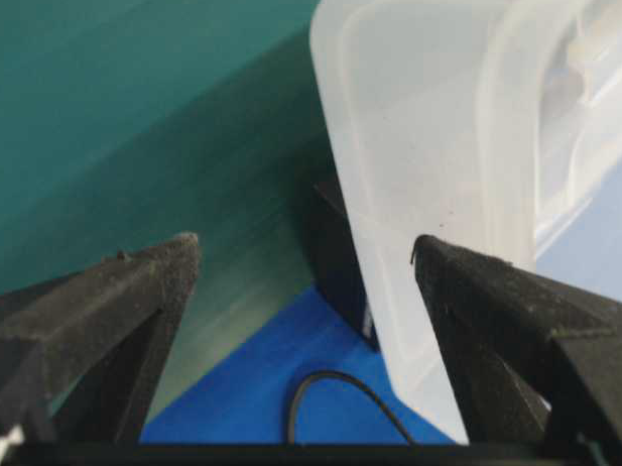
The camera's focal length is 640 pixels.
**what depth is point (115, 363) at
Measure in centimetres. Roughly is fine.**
13 centimetres.

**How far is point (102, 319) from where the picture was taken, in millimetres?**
108 millimetres.

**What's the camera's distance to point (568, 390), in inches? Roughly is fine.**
4 inches.

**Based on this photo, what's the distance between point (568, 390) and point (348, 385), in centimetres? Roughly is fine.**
24 centimetres.

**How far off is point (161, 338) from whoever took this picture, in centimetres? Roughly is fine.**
14 centimetres.

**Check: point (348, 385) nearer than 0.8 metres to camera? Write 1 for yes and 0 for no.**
1

